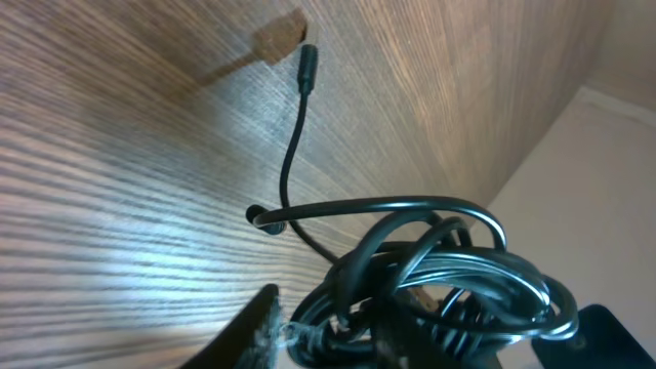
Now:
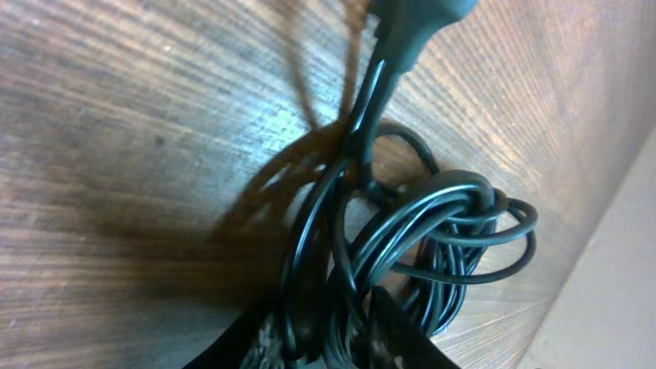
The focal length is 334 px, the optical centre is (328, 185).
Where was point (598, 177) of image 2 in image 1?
[480, 157]
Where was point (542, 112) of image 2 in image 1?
[434, 49]
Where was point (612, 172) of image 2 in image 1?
[494, 163]
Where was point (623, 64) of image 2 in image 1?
[507, 54]
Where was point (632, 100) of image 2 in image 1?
[514, 98]
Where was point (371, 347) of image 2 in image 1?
on the gripper
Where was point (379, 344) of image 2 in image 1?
on the gripper
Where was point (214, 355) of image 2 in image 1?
on the gripper
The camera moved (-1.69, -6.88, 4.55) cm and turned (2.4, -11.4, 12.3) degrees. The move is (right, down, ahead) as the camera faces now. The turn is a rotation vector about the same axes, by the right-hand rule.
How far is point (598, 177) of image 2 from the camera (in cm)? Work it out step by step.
In image 1: (480, 157)
Lens distortion: small
With the camera's turn undone = (480, 157) rotated by (-2.4, 11.4, -12.3) degrees = (558, 125)
Disparity in y = 125 - 177 = -52 px
Pixels from centre = 125 - 185 = -60 px
Depth = (focal length * move down - pixels from centre * move ahead) / disparity = (334 * (-6.88) - (-60) * 4.55) / (-52) = (-2297.92 - (-273)) / (-52) = -2024.92 / (-52) = 38.9 cm
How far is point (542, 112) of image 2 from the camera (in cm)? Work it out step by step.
In image 1: (434, 49)
Lens distortion: small
With the camera's turn undone = (434, 49) rotated by (-2.4, 11.4, -12.3) degrees = (477, 27)
Disparity in y = 27 - 112 = -85 px
Pixels from centre = 27 - 185 = -158 px
Depth = (focal length * move down - pixels from centre * move ahead) / disparity = (334 * (-6.88) - (-158) * 4.55) / (-85) = (-2297.92 - (-718.9)) / (-85) = -1579.02 / (-85) = 18.6 cm
